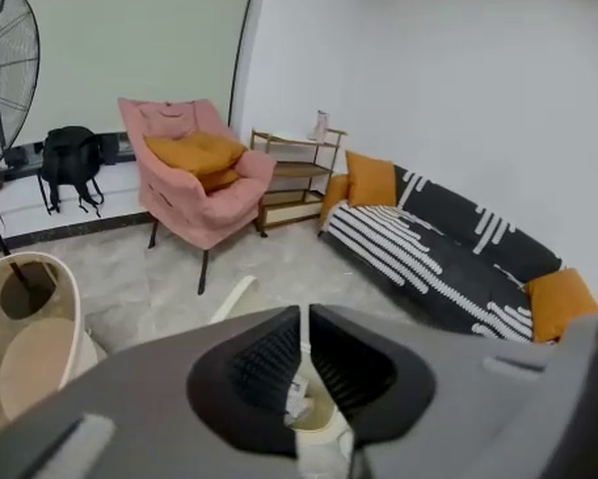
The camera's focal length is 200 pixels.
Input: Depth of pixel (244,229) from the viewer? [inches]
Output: 57.6
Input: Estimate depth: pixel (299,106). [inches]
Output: 52.6
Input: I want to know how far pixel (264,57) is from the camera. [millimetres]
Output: 978
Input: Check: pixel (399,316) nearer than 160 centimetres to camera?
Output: Yep
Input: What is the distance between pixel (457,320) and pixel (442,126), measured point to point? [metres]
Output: 1.290
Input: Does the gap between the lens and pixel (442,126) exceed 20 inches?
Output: Yep
